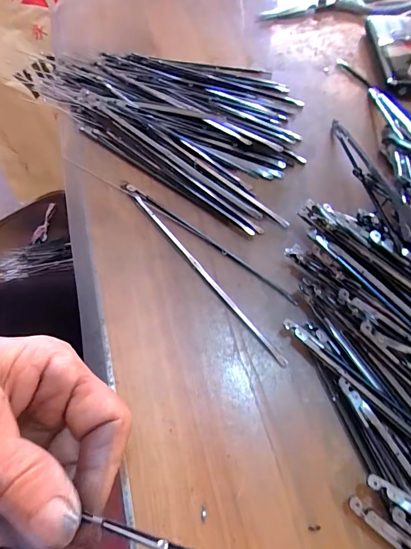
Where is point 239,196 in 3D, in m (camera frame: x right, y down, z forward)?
(0.027, -0.062, 0.275)

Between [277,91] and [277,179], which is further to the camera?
[277,91]

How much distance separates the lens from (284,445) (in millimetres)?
196

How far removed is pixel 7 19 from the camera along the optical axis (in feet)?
1.875

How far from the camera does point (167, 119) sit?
303 millimetres

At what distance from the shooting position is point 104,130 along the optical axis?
30.8 centimetres

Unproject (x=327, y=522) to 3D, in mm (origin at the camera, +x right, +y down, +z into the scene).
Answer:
(63, 128, 178)

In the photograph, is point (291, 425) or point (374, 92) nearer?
point (291, 425)

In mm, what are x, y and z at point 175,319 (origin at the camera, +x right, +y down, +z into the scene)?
(-21, 31, 235)

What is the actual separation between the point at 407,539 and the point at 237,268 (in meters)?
0.174

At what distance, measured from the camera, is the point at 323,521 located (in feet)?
0.583

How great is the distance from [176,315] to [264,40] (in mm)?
342

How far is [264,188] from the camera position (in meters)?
0.286

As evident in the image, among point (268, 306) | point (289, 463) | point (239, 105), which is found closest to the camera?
point (289, 463)

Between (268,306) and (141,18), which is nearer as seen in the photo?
(268,306)

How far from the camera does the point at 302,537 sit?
0.174 meters

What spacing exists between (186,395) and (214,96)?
268mm

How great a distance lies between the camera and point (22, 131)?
77.0 centimetres

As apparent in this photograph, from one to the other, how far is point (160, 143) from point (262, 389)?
0.211 m

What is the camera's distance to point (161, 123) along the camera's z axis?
301 mm

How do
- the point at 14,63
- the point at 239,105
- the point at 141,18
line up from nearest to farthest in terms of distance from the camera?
1. the point at 239,105
2. the point at 141,18
3. the point at 14,63

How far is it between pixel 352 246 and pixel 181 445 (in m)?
0.160

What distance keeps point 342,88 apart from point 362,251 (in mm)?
224
